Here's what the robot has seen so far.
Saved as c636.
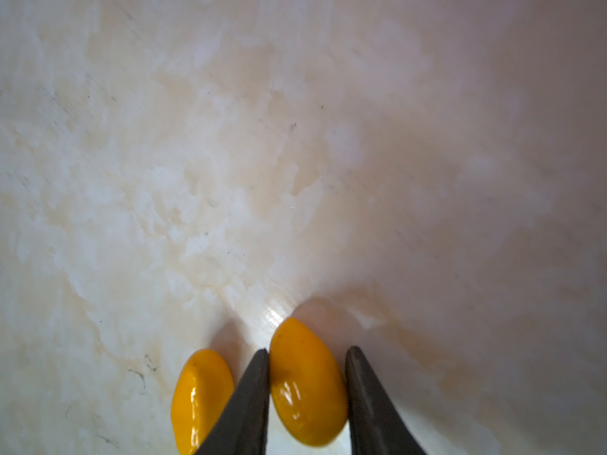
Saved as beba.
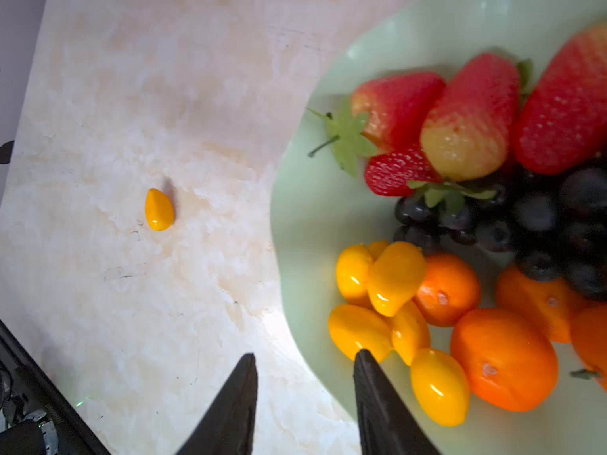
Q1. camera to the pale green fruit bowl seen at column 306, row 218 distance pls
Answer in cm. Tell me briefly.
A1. 16.7 cm or so.

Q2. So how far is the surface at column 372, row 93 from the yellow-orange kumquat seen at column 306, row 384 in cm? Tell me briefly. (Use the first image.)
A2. Close to 9.7 cm.

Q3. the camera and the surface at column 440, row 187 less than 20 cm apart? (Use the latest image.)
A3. yes

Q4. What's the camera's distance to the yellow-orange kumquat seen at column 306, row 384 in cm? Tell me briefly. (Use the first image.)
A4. I'd say 8.7 cm.

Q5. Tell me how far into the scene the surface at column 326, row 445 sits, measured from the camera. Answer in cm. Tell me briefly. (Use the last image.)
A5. The camera is 21.6 cm from the surface at column 326, row 445.

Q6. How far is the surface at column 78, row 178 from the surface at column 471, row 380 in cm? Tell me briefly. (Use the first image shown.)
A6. ~20.9 cm

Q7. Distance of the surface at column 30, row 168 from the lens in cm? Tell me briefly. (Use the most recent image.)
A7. About 37.5 cm from the camera.

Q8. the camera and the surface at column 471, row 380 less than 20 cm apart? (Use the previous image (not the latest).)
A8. yes

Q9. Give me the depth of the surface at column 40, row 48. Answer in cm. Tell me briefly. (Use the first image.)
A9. 15.4 cm from the camera.

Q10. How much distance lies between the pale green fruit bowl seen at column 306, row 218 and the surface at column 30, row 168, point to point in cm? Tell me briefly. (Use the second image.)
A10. Approximately 44.5 cm.

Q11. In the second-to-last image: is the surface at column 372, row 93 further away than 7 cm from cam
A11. yes

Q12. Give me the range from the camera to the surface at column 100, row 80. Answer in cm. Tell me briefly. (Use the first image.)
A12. Depth: 13.7 cm.

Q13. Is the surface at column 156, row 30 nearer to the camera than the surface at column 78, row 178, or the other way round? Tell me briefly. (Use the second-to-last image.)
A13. The surface at column 156, row 30 is nearer the lens.

